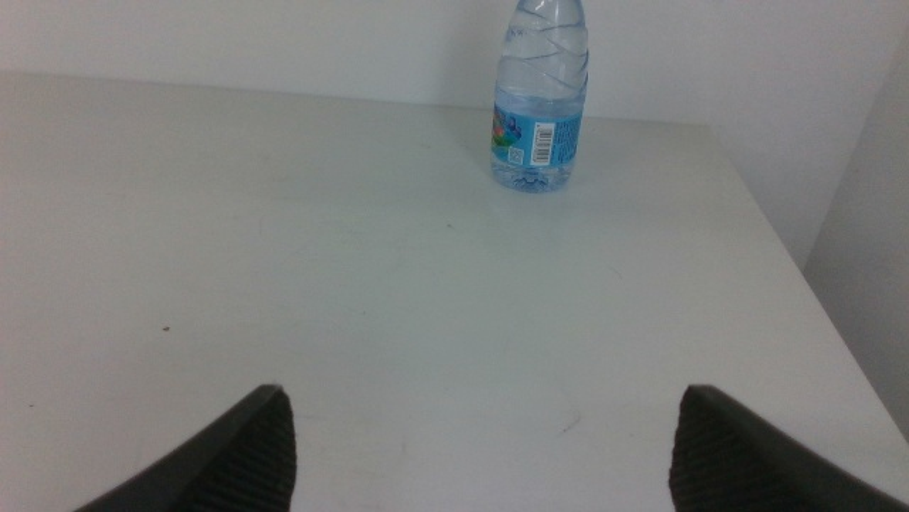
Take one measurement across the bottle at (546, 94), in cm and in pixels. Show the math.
Physical size ≈ 6.2 cm
Edges: (497, 91), (584, 98)
Size in pixels = √((584 − 497)² + (98 − 91)²) = 87 px
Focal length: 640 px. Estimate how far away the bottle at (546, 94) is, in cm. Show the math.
Depth = focal length × physical size ÷ size in pixels = 640 × 6.2 ÷ 87 = 45.6 cm
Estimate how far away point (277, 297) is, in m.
0.36
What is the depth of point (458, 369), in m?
0.32
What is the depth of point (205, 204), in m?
0.44
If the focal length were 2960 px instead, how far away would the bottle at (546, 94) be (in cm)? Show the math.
Depth = focal length × physical size ÷ size in pixels = 2960 × 6.2 ÷ 87 = 210.9 cm
